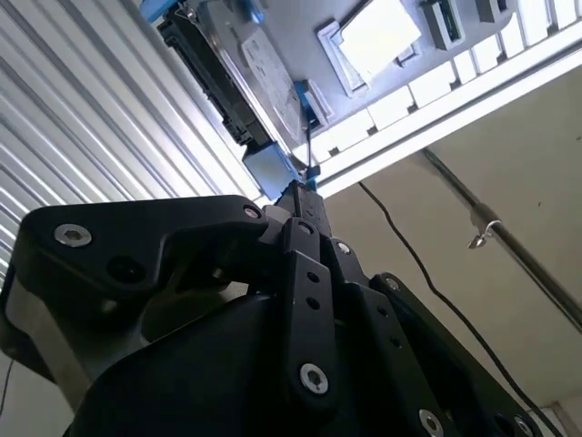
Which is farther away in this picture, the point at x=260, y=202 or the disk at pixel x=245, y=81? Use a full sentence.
Between the point at x=260, y=202 and the disk at pixel x=245, y=81, the greater distance from the camera belongs to the point at x=260, y=202.
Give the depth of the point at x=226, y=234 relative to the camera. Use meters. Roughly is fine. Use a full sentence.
The point at x=226, y=234 has a depth from the camera of 0.10 m.
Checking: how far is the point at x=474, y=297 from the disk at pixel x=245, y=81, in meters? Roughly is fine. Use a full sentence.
The estimated distance from the disk at pixel x=245, y=81 to the point at x=474, y=297 is 1.58 m.
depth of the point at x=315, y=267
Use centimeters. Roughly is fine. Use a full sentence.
Relative to the camera, the point at x=315, y=267 sits at a depth of 10 cm.
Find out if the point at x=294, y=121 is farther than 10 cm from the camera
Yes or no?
Yes
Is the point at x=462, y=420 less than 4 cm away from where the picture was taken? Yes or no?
No
